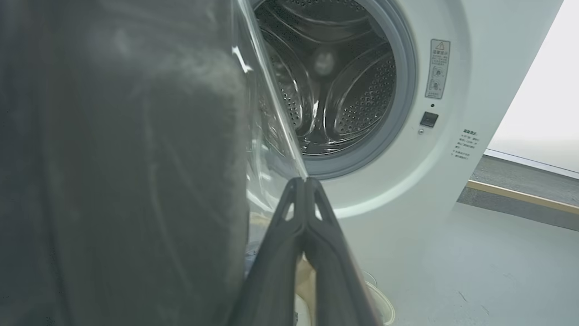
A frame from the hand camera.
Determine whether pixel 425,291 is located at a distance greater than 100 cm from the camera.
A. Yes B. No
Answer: B
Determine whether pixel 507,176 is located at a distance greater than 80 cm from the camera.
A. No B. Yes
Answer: B
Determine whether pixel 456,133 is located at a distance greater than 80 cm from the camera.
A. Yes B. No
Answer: B
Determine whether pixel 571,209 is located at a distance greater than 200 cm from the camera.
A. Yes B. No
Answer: B
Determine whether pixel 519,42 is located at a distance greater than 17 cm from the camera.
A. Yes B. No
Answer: A
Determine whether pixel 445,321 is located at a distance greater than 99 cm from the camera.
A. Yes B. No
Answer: B
